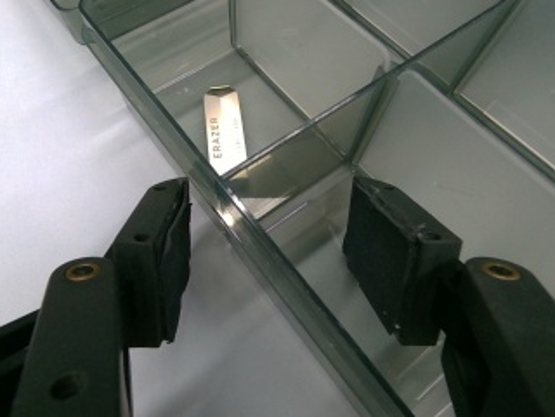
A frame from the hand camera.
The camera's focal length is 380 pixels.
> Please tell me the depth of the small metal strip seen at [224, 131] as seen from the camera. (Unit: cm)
12 centimetres
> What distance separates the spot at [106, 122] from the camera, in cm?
13 centimetres
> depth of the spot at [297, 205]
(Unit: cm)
12 centimetres
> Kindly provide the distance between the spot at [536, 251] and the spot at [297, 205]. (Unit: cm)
6 centimetres
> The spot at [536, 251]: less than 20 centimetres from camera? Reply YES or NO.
YES
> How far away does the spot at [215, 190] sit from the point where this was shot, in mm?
77 millimetres
